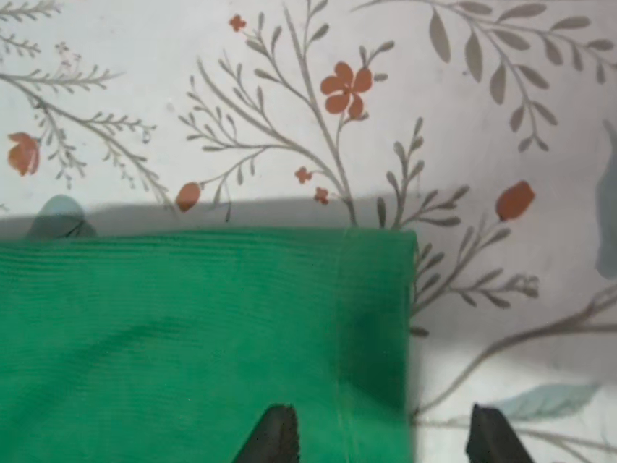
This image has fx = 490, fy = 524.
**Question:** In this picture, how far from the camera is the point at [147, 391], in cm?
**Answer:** 15.0 centimetres

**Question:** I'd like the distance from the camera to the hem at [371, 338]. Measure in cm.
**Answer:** 12.2 centimetres

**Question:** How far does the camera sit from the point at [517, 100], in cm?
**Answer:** 10.3 centimetres

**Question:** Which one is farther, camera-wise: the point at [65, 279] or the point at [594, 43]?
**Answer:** the point at [65, 279]

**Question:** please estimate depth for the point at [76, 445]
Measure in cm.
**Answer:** 16.2 centimetres

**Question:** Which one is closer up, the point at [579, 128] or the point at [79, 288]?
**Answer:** the point at [579, 128]

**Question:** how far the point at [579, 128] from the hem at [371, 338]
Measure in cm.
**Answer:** 6.8 centimetres

